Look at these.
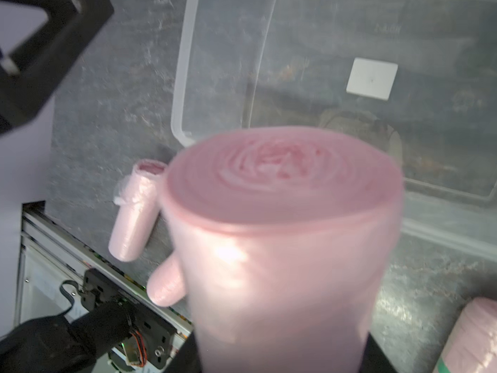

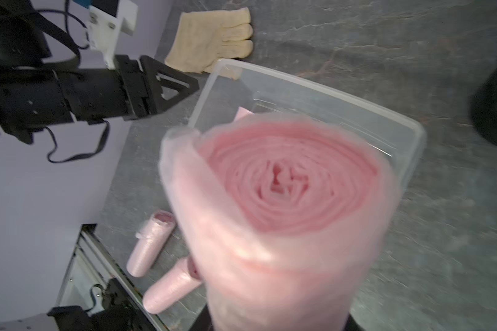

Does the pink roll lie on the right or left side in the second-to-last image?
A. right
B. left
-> A
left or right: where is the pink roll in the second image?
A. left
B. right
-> A
